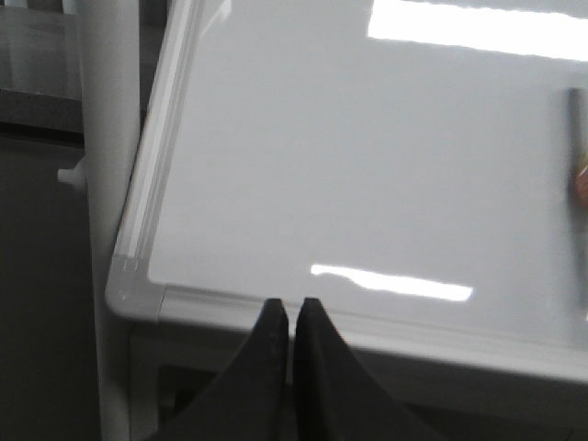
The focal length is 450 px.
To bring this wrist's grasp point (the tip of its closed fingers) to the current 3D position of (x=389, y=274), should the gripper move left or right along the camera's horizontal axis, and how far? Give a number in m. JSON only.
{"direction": "right", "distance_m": 0.052}

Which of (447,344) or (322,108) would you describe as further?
(322,108)

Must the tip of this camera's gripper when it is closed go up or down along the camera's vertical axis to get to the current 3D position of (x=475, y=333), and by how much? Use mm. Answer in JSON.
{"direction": "down", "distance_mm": 37}

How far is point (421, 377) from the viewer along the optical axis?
245mm

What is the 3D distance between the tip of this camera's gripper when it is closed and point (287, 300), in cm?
13.0

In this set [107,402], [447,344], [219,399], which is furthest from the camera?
[107,402]

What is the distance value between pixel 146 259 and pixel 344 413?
20.0 cm

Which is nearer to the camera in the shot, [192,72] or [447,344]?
[447,344]

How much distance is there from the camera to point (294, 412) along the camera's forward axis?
10.6cm

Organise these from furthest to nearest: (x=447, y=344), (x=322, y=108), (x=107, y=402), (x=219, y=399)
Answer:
(x=107, y=402) → (x=322, y=108) → (x=447, y=344) → (x=219, y=399)

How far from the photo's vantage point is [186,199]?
0.838 feet

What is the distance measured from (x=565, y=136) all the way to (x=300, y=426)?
0.774ft

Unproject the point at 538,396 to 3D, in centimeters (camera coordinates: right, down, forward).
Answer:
(13.0, 10.3, 24.3)

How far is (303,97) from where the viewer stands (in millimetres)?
264

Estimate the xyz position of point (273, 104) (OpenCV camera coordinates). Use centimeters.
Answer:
(-1.2, -5.7, 26.4)

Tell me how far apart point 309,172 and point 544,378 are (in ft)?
0.537

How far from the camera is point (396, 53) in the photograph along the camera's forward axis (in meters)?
0.267

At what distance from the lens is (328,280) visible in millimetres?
248

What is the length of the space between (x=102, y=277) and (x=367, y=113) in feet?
0.577

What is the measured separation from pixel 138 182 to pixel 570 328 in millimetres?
246

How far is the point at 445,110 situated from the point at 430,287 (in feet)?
0.331

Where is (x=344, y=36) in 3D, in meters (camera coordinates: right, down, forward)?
(0.029, -0.098, 0.269)

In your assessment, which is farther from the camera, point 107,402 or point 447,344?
point 107,402

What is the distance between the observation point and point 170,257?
25.0cm

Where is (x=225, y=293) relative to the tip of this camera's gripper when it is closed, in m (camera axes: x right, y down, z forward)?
(-0.037, 0.017, 0.131)

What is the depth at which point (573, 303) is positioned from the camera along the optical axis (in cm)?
24.5

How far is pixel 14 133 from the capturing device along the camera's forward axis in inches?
20.33
